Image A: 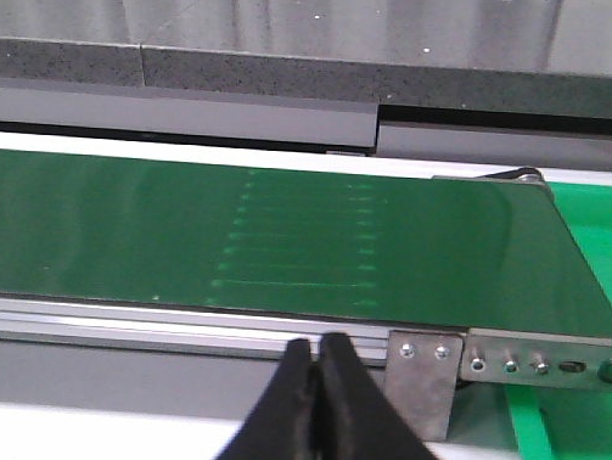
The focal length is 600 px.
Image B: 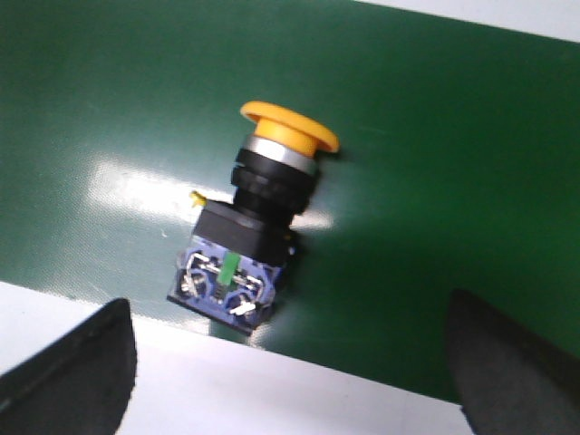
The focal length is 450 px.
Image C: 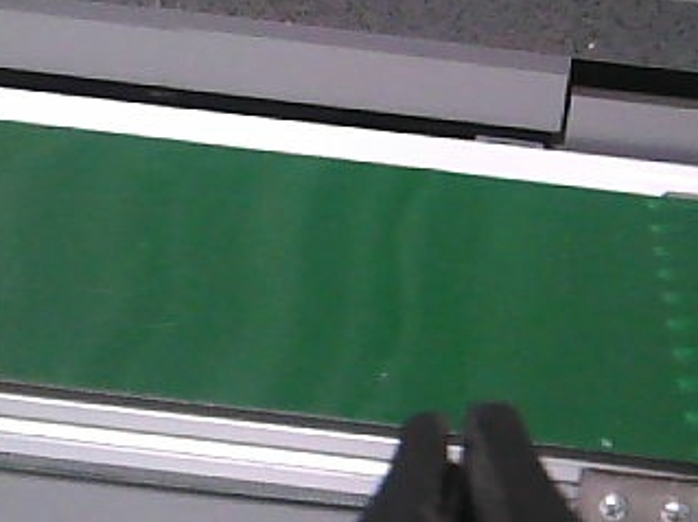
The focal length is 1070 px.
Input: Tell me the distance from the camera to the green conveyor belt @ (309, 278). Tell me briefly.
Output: About 0.337 meters from the camera.
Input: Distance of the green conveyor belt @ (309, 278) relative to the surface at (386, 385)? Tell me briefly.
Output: That's roughly 0.056 meters.
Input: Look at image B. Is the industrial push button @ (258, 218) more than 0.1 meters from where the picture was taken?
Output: yes
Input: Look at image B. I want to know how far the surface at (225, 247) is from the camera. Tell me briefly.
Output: It's 0.157 meters away.
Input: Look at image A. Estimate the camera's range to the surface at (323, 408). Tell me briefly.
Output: That's 0.091 meters.
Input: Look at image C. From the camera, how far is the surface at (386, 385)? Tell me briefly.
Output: Somewhere near 0.294 meters.
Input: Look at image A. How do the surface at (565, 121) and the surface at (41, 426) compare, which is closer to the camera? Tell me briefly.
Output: The surface at (41, 426), by the look of it.
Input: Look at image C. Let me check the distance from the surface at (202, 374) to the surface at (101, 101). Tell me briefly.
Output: Around 0.347 meters, point to point.
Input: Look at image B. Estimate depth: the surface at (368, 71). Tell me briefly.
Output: That's 0.184 meters.
